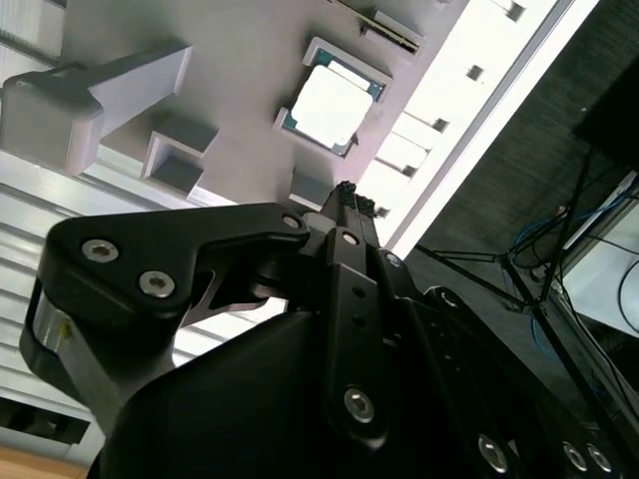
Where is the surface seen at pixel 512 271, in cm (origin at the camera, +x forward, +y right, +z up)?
(114.0, 56.3, -9.9)

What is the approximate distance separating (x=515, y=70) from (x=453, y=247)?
114.4cm

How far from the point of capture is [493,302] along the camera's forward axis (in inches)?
57.31

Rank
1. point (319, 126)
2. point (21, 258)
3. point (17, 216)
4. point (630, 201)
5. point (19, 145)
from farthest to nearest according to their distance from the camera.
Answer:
point (630, 201)
point (21, 258)
point (17, 216)
point (319, 126)
point (19, 145)

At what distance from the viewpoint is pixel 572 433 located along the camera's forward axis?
86mm

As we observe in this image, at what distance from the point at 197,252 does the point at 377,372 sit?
0.045 m

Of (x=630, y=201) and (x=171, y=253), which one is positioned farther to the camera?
(x=630, y=201)

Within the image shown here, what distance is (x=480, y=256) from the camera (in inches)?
51.45

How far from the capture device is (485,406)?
7.5 cm

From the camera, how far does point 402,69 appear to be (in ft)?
0.837

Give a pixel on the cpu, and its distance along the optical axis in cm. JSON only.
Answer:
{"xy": [329, 105], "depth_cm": 25.4}

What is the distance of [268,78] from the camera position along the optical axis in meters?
0.261

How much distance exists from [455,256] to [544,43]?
1.123 metres

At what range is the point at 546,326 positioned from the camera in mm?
946

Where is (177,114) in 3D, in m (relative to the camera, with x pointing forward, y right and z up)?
(0.276, -0.098, 0.086)

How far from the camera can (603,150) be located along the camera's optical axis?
1.095 m

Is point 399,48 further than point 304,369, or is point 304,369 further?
point 399,48
